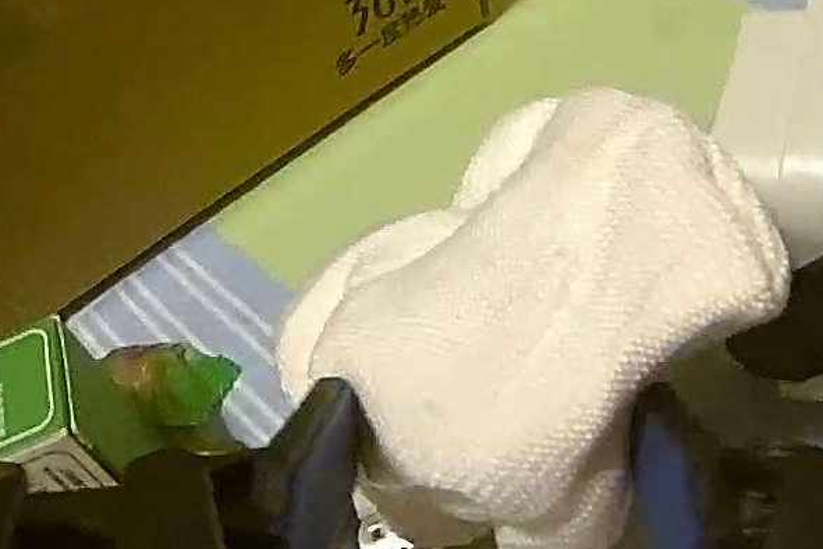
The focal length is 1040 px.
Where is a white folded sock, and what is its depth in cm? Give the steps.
Location: (547, 298)
Edges: (373, 487), (745, 174)
Apparent size = √((745 − 373)² + (487 − 174)²) = 486 px
Physical size ≈ 6.9 cm
Depth = focal length × physical size ÷ apparent size = 1040 × 6.9 ÷ 486 = 14.8 cm
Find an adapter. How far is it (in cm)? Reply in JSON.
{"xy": [812, 138], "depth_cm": 16.4}
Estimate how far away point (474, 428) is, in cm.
13.8
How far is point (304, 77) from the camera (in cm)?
27.6
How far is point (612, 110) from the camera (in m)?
0.152
